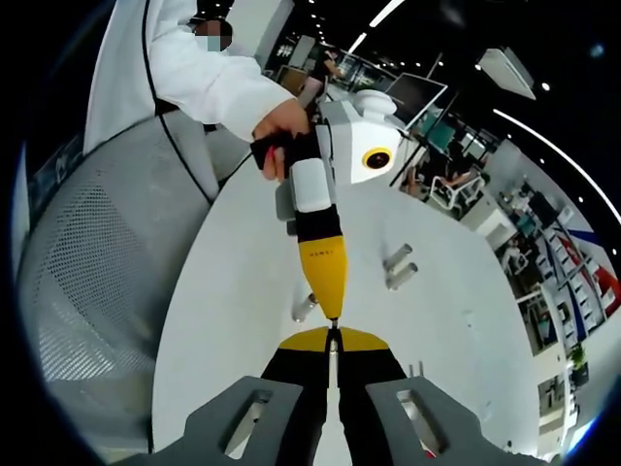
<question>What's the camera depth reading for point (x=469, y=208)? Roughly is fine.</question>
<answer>From the look of it, point (x=469, y=208) is 298 centimeters from the camera.</answer>
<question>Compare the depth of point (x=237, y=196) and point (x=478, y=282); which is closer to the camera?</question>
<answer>Checking point (x=237, y=196) against point (x=478, y=282), the one with less depth is point (x=237, y=196).</answer>
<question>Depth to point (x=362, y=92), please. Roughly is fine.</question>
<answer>The camera depth at point (x=362, y=92) is 15 centimeters.</answer>
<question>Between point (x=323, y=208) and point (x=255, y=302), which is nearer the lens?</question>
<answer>Between point (x=323, y=208) and point (x=255, y=302), the nearer to the camera turns out to be point (x=323, y=208).</answer>
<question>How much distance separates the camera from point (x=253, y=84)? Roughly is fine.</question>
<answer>Point (x=253, y=84) is at a depth of 16 centimeters.</answer>
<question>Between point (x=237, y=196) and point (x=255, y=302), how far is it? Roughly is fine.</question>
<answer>Going straight from point (x=255, y=302) to point (x=237, y=196) covers 20 centimeters.</answer>
